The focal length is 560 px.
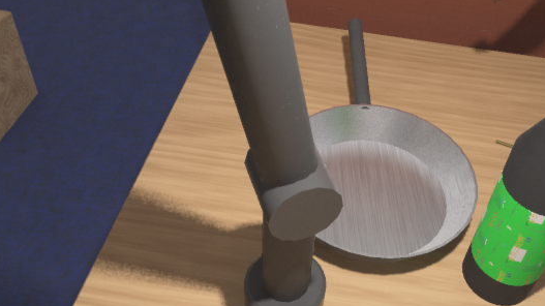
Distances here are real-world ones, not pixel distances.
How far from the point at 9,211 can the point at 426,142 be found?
136.4cm

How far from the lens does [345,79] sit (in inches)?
33.29

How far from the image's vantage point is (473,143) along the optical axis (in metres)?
0.753

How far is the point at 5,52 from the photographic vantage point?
1818 mm

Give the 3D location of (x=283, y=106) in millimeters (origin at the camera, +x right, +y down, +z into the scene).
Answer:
(8, -30, 364)

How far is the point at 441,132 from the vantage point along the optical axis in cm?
70.3

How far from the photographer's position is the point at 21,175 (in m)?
1.782

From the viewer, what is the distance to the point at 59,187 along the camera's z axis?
1.750 meters

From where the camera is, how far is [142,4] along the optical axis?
2478 mm

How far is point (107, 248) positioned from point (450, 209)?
1.284ft

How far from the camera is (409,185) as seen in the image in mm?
693

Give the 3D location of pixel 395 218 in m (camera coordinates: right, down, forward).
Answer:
(0.145, 0.078, 0.657)

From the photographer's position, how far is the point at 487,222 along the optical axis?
53.9 centimetres

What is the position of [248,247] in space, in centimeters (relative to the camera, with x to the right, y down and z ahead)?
(-2.5, 10.4, 63.2)

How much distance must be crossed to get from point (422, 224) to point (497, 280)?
116 millimetres
